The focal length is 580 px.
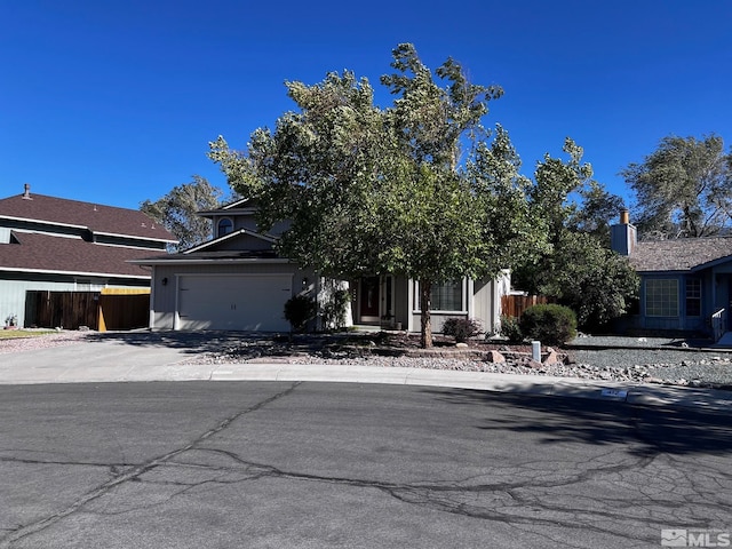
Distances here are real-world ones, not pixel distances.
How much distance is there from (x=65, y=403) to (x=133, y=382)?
2.97 meters

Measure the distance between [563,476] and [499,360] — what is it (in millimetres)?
9359

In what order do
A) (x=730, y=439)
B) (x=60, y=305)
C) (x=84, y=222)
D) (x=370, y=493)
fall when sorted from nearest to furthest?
(x=370, y=493)
(x=730, y=439)
(x=60, y=305)
(x=84, y=222)

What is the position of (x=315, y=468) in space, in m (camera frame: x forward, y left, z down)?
(5.94, 0.52, 2.00)

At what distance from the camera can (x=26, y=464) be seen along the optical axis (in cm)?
611

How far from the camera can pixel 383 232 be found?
46.1 feet

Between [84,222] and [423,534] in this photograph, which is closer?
[423,534]

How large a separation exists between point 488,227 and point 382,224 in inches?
136

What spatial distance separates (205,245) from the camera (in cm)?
2580

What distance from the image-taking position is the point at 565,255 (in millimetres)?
23859

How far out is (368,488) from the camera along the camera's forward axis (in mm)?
5324

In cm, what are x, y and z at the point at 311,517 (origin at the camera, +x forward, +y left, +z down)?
(464, 44, 196)

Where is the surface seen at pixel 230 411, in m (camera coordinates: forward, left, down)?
(8.96, 2.11, 2.13)

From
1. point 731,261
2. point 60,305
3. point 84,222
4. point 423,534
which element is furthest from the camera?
point 84,222

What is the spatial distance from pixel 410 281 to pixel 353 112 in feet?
27.3

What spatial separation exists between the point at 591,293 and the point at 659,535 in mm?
20552

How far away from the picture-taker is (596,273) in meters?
23.5

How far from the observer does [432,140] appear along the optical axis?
16812mm

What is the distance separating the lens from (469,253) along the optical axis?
14.4m

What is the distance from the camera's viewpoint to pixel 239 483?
5.48m

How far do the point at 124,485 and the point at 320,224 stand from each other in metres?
11.1

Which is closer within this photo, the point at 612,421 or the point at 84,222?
the point at 612,421

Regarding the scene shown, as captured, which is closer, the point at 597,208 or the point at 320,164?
the point at 320,164
